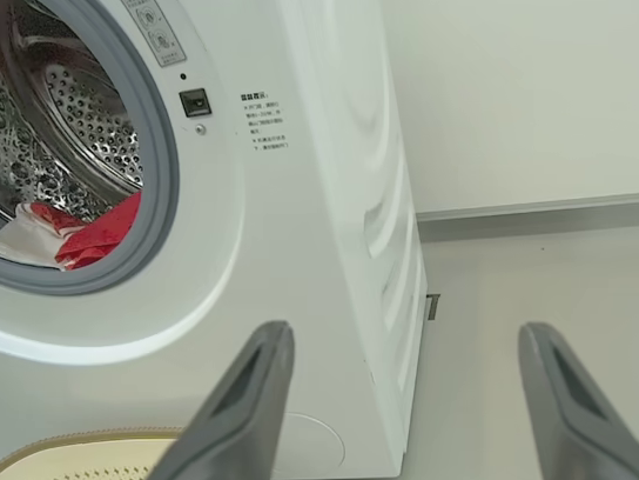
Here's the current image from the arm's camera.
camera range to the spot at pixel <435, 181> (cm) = 112.9
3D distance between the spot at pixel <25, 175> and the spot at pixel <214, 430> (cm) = 76.0
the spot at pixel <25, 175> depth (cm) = 76.1
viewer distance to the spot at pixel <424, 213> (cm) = 116.8
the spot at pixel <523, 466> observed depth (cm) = 65.8
